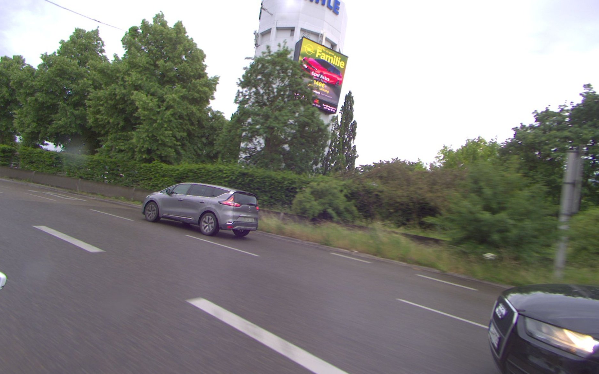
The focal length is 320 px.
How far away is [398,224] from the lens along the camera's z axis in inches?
646

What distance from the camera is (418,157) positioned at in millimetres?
41504

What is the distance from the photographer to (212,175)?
60.6ft

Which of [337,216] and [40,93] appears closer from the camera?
[337,216]

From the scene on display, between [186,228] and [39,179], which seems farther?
[39,179]

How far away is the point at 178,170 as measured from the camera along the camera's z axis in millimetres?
19548

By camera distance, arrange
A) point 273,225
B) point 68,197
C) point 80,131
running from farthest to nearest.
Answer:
point 80,131 > point 68,197 > point 273,225

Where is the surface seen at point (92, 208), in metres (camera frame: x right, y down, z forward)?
(-9.04, 0.92, 13.95)

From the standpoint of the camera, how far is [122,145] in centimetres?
2103

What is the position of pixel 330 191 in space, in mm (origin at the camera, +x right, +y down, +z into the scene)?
(1492, 192, 15010)

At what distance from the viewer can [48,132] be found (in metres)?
24.5

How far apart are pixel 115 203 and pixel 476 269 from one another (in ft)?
60.2

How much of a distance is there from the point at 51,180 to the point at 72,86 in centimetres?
789

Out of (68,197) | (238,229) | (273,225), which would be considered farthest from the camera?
(68,197)

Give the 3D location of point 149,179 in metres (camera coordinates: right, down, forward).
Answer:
(-9.36, -0.45, 19.87)

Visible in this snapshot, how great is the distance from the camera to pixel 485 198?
33.6 ft

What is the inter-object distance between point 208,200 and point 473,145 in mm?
37400

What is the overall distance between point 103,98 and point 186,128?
5.62m

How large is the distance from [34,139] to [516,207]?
3422 cm

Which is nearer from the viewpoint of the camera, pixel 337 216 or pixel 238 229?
pixel 238 229

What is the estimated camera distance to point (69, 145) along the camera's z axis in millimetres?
25756

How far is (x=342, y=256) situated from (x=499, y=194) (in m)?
5.63

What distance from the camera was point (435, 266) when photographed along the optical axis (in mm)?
10057
